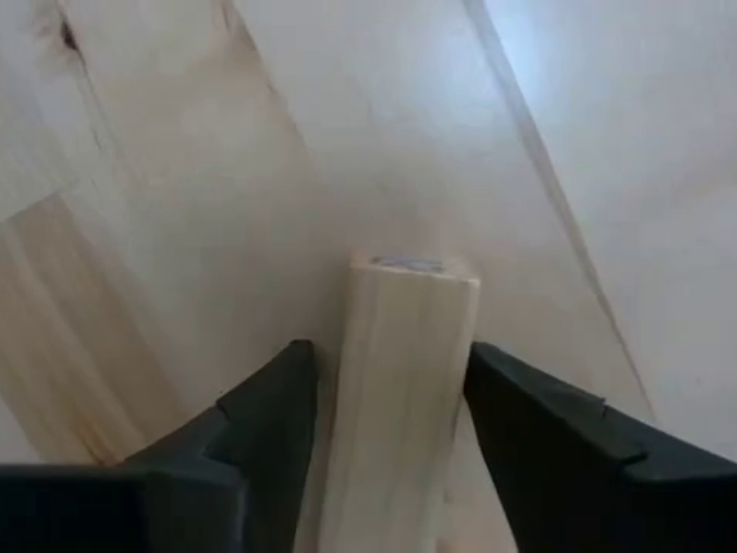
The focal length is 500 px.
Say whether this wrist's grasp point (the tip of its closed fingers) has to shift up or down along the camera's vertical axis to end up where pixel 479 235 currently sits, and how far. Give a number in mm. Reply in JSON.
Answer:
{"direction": "up", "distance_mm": 27}

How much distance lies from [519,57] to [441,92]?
0.62 inches

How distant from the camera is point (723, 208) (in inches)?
3.87

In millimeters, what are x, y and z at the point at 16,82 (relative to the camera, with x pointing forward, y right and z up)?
(97, -71, 39)

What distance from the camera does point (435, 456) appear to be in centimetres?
9.5

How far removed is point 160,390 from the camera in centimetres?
10.8

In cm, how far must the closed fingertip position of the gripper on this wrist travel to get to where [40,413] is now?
8.2

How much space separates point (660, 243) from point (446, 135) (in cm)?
4.7

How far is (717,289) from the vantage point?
0.10 metres

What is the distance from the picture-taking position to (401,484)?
96 millimetres

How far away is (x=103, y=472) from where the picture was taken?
0.04 meters

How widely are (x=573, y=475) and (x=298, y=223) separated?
65mm

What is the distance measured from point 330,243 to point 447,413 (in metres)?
0.04

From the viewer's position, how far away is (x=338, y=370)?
0.314 ft

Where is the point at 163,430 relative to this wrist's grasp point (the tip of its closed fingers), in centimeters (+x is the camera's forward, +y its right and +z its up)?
(0.0, -5.2, -1.5)

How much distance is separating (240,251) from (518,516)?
0.07 m

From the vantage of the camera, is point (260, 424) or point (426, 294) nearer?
point (260, 424)

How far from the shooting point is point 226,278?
0.10m

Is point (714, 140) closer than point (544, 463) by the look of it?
No

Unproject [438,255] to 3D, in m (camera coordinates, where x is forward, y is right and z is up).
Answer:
(0.101, 0.014, 0.004)

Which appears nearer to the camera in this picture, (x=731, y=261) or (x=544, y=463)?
(x=544, y=463)

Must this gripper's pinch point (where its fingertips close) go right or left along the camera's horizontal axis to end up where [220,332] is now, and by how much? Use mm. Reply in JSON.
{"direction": "left", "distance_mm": 38}

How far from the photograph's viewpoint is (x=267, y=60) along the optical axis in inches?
3.76

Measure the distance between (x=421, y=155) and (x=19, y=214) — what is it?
8.5cm

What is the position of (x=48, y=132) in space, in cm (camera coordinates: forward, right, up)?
(9.9, -6.5, 2.9)
